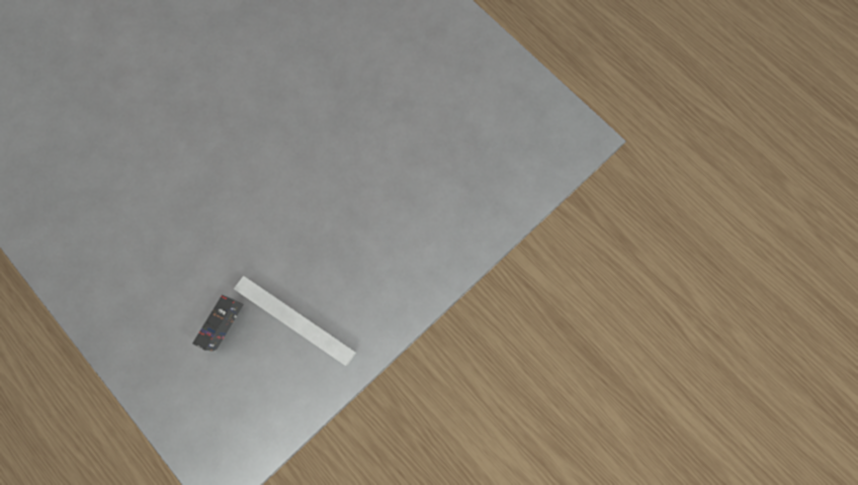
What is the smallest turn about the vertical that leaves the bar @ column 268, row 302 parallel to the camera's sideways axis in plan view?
About 33 deg.
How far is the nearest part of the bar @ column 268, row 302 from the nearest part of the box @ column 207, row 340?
About 1.3 cm.
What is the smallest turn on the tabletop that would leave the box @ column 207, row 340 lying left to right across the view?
About 64 deg.
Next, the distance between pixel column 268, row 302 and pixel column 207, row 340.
About 10.3 cm.
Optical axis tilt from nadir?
About 14 deg.
